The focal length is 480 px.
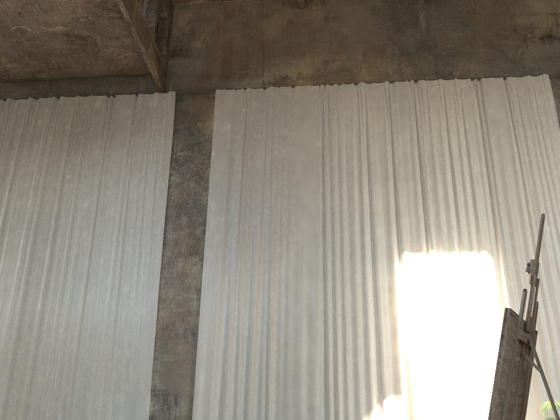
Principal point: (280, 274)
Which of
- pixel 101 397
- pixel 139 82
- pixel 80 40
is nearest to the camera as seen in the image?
pixel 101 397

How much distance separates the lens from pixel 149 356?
31.8ft

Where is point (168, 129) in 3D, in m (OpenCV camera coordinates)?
(-2.62, -3.41, 11.30)

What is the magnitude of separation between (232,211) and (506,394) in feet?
28.7

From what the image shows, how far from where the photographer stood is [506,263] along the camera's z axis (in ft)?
31.8

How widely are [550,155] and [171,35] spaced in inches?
375

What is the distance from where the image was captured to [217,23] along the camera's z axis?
40.5ft

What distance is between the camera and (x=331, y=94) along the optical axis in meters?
11.2

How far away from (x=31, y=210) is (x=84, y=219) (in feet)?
4.26

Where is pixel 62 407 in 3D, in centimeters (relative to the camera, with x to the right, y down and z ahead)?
(-433, 264, 954)

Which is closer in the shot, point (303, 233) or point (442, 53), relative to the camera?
point (303, 233)

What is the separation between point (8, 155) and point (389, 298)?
31.0ft

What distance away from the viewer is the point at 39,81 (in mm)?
12223

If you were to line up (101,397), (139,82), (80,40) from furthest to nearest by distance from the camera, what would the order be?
(139,82) > (80,40) > (101,397)

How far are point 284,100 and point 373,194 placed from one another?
318 centimetres

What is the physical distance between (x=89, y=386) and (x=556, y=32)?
13.2 metres

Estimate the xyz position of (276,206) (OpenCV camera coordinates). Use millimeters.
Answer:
(-65, -1488, 10433)

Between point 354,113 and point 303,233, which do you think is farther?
point 354,113

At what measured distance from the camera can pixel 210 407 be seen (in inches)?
364

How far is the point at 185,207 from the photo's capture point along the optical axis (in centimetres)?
1082

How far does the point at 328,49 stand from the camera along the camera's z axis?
11.8 m

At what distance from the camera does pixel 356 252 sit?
9.97 metres
